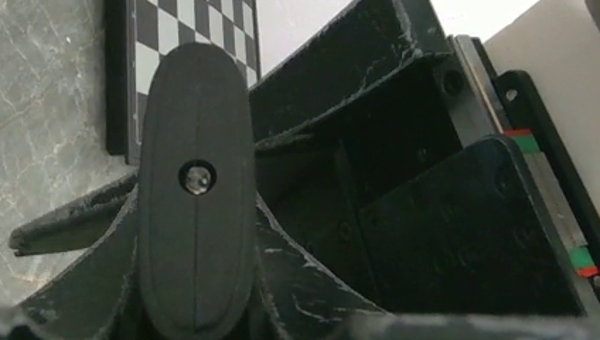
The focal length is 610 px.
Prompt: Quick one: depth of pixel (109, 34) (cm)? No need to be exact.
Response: 40 cm

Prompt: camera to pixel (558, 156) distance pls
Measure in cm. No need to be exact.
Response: 13 cm

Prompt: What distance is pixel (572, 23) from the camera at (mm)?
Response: 137 mm

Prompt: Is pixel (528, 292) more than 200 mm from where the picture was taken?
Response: no

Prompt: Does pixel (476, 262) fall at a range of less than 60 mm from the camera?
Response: no

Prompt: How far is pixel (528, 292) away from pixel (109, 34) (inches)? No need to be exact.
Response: 14 in

